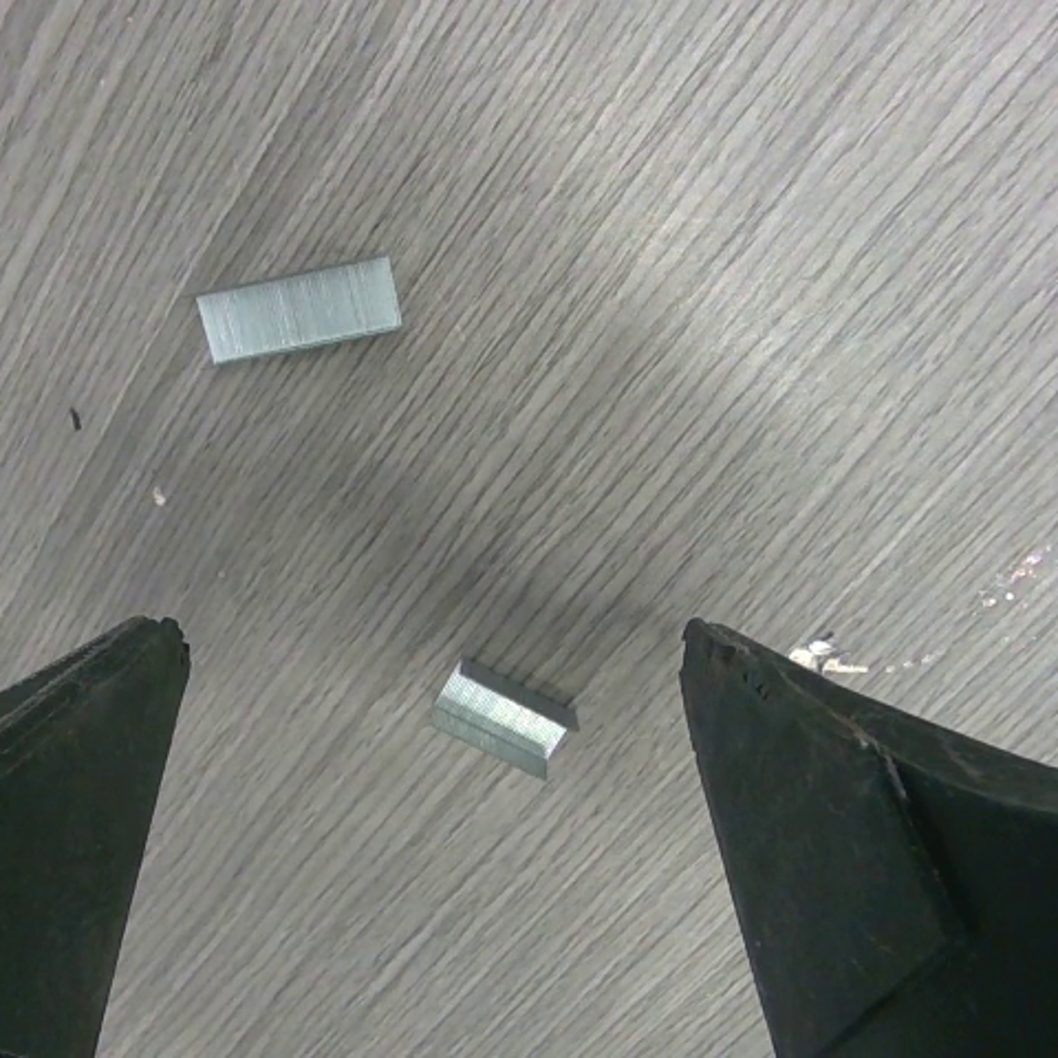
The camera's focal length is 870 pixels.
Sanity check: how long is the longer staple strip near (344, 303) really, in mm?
34 millimetres
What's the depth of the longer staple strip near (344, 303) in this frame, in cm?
14.6 centimetres
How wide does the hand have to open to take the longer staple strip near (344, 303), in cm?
1.2 centimetres
